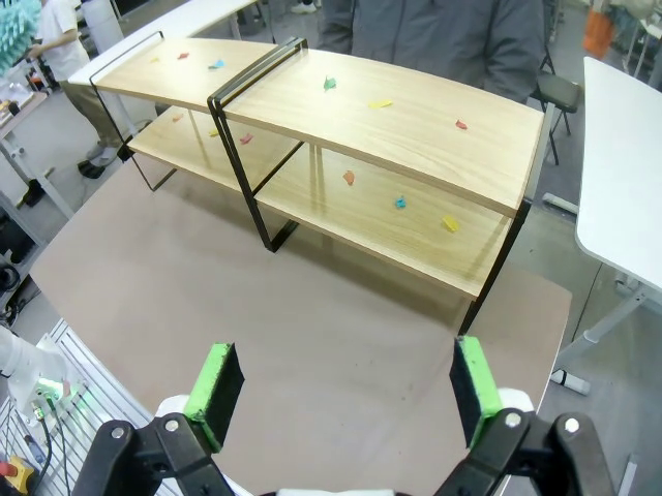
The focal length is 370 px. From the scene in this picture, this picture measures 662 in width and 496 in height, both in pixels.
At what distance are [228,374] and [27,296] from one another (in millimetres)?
2587

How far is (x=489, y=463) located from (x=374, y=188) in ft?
1.839

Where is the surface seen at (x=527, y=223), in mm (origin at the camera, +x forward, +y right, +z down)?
(1668, 964, -155)

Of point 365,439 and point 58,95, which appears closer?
point 365,439

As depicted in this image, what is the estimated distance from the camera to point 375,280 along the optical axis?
69.1 cm

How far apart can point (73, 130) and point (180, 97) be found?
3.414m

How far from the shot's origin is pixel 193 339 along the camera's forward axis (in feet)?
2.154

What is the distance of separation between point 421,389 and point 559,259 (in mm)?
1347

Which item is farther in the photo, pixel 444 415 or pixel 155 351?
pixel 155 351

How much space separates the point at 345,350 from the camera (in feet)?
2.040

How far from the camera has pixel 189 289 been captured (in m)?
0.717

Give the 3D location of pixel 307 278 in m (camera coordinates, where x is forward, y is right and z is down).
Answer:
(0.709, -0.046, 0.045)

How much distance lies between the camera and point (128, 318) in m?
0.690

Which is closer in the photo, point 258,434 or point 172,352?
point 258,434

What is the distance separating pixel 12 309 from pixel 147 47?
2.144 metres

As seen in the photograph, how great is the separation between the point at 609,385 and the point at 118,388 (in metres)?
1.715

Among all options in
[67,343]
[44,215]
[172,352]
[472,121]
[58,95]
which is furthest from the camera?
[58,95]

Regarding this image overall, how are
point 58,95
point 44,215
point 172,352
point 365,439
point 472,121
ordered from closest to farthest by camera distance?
point 472,121
point 365,439
point 172,352
point 44,215
point 58,95

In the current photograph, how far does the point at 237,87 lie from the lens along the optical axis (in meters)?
0.473

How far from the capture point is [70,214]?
78.04 inches

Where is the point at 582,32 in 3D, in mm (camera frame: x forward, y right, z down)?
(2906, 2771, -2457)

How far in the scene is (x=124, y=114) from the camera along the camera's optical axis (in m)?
1.607

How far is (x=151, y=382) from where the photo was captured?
61.2cm
